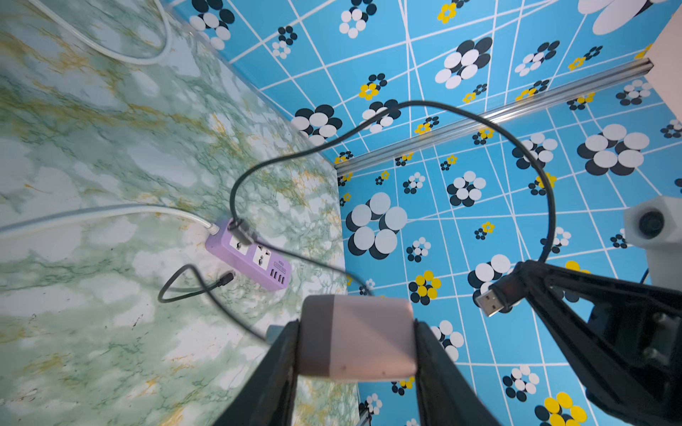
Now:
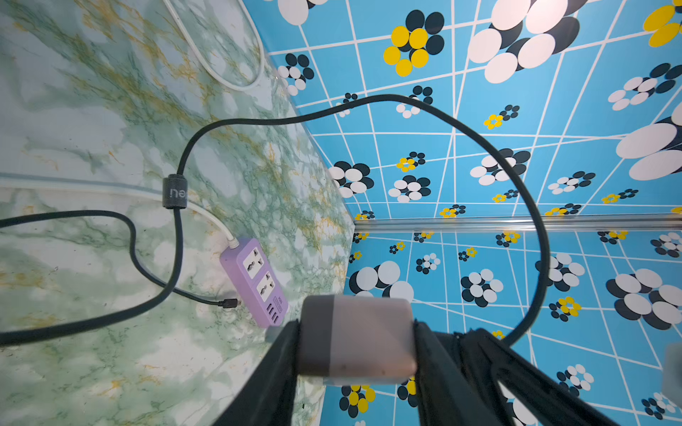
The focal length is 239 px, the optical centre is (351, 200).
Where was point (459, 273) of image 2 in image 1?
[444, 183]
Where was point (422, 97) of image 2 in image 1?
[364, 6]
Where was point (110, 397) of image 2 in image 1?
[151, 393]
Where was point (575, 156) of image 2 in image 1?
[537, 27]
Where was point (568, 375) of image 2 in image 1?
[550, 238]
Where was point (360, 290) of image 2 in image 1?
[358, 227]
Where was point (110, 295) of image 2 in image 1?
[106, 318]
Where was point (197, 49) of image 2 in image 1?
[71, 26]
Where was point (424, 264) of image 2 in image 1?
[411, 185]
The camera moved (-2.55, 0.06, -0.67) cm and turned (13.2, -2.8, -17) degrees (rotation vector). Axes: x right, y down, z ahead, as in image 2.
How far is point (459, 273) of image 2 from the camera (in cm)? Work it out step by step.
Match in image 1: (444, 183)
Lens distortion: small
Corrected for the turn = (444, 183) rotated by (-13.2, 2.8, 17) degrees = (453, 269)
Shift in x = 453 - 459 = -6 px, too small to triangulate
Estimated depth ≈ 77.5 cm
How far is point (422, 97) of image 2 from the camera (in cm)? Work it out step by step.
Match in image 1: (364, 6)
Lens distortion: small, but non-square pixels can throw off triangulation
Estimated depth ≈ 52.7 cm
